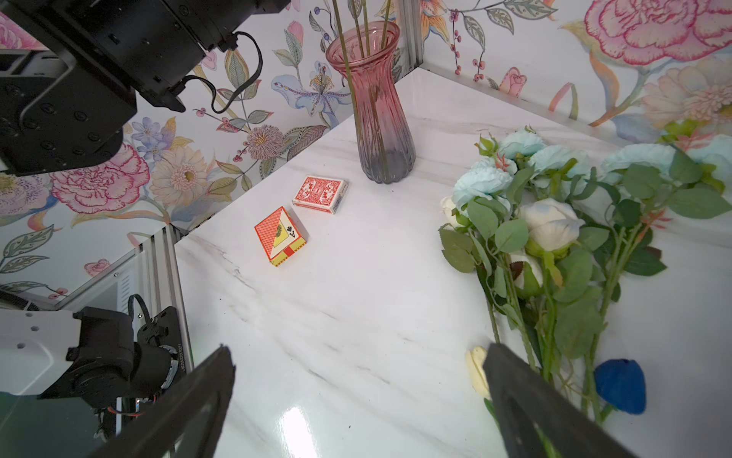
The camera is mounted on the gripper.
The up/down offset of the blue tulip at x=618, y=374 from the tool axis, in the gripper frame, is 13.6 centimeters down.
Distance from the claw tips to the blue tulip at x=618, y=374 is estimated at 29.0 centimeters.
